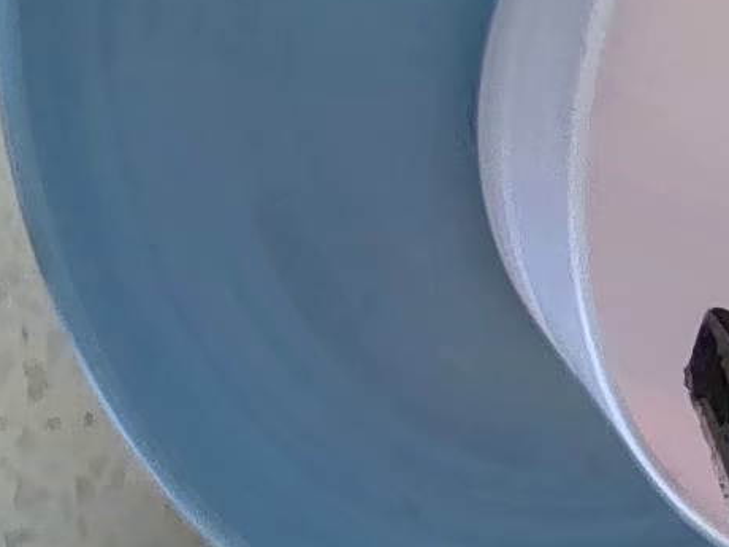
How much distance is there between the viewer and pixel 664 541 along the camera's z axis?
19.4 centimetres

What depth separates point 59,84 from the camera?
0.481 feet

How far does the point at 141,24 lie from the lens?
0.512ft

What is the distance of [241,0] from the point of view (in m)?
0.164
